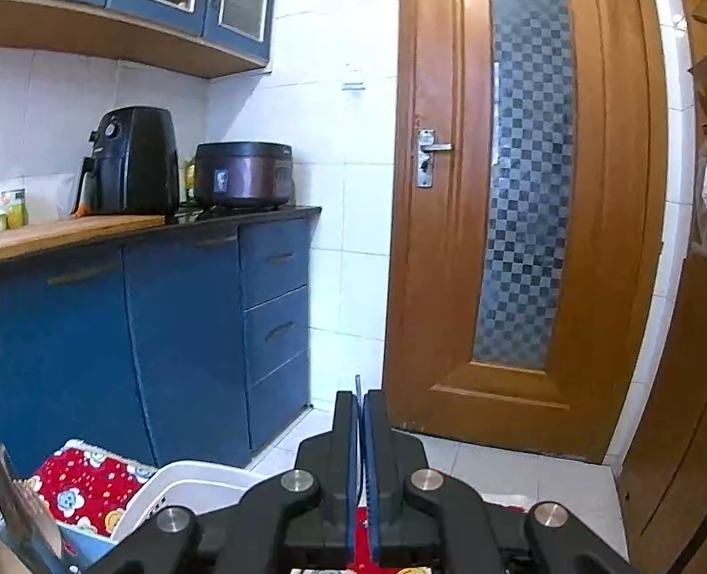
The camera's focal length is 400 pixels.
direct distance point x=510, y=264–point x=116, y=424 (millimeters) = 1133
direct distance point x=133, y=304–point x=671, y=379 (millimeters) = 1317
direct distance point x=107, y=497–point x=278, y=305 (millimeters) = 944
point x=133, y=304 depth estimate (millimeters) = 721
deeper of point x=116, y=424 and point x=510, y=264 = point x=510, y=264
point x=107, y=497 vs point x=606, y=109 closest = point x=107, y=497
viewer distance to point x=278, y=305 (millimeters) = 1260
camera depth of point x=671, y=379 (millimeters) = 810
